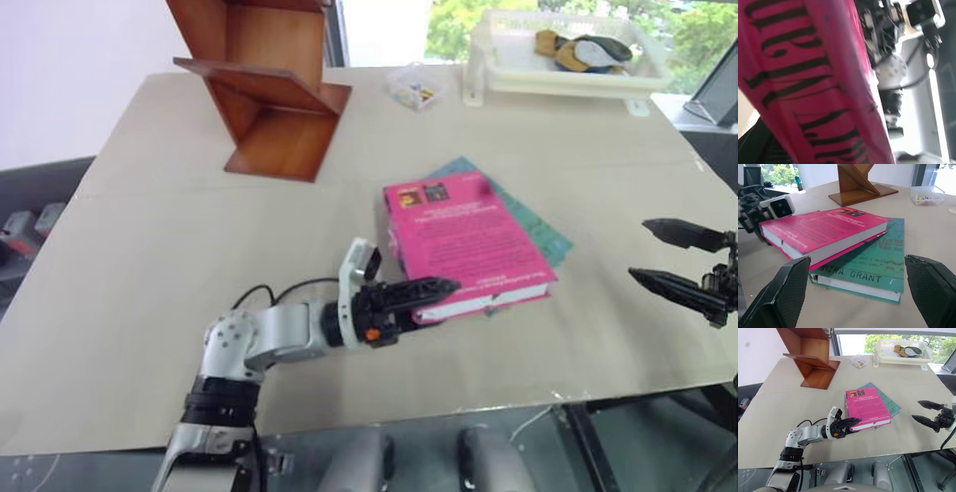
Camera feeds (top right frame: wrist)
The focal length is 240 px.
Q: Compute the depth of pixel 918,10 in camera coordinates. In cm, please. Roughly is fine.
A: 34 cm
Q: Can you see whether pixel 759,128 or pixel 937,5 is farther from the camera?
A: pixel 937,5
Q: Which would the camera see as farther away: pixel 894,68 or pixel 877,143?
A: pixel 894,68
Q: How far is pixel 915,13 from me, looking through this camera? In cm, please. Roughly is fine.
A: 35 cm
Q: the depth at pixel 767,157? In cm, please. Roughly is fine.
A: 6 cm
